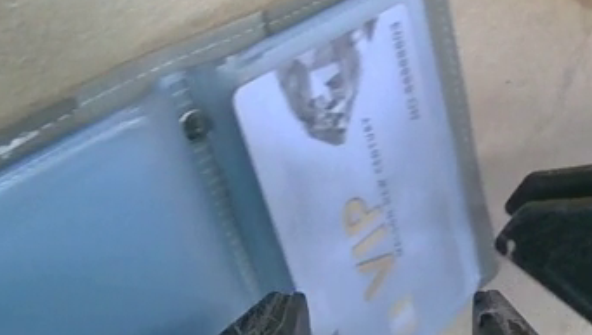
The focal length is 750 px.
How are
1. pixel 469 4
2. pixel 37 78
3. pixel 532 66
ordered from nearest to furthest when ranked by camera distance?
1. pixel 37 78
2. pixel 469 4
3. pixel 532 66

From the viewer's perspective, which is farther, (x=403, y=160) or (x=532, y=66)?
(x=532, y=66)

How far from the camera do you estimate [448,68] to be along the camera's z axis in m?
0.21

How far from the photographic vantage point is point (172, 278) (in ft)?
0.47

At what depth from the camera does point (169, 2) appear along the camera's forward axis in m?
0.15

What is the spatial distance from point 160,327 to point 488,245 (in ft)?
0.40

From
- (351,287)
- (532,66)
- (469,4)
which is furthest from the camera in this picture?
(532,66)

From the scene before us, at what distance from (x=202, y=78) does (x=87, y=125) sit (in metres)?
0.03

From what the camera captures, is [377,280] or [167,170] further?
[377,280]

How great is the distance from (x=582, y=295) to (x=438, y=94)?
63mm

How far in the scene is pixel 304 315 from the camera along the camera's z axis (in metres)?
0.14

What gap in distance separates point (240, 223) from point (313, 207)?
18 millimetres

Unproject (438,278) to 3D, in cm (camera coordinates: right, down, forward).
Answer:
(3.9, 3.0, 19.9)

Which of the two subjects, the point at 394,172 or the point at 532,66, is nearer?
the point at 394,172

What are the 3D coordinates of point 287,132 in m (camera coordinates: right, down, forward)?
(-0.001, -0.007, 0.156)

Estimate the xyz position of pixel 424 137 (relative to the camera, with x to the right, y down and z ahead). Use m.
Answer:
(0.033, -0.007, 0.186)

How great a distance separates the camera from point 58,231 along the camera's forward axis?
4.97 inches

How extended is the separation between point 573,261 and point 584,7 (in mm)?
131

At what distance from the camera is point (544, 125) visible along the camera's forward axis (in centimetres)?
24.2

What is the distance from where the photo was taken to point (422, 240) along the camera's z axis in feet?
0.63

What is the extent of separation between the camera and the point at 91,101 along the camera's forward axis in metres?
0.14

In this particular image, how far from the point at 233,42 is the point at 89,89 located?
0.104ft

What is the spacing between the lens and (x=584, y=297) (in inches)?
5.96
